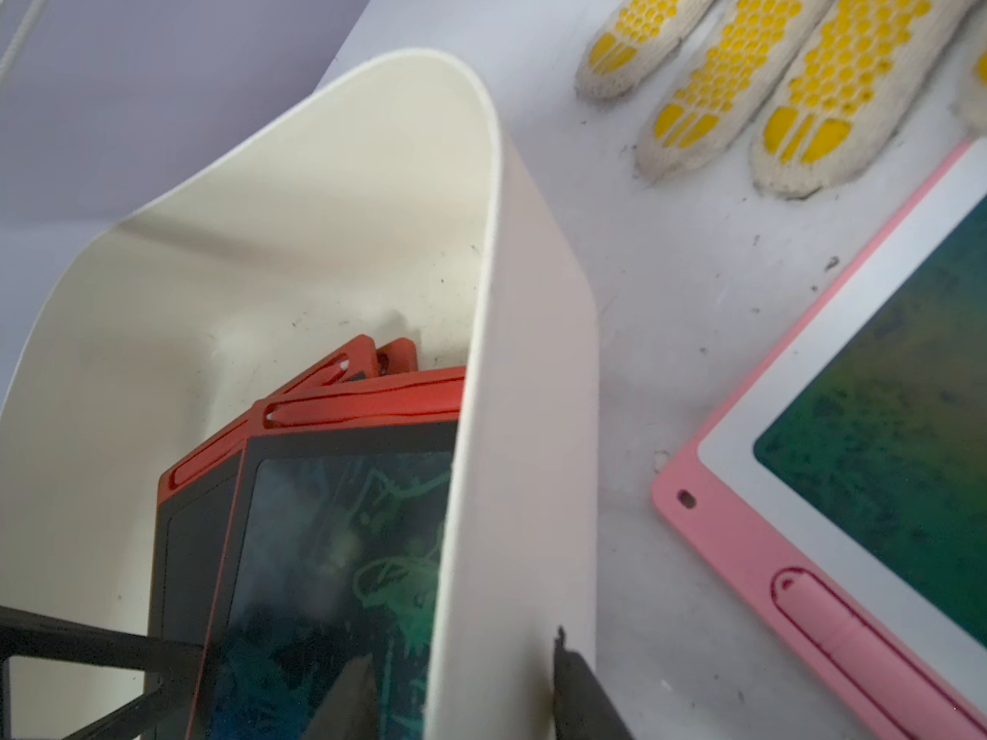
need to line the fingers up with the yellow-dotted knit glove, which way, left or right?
Hmm, right.
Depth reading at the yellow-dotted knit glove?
Depth: 0.133 meters.
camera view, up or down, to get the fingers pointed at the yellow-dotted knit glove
Up, in the camera frame.
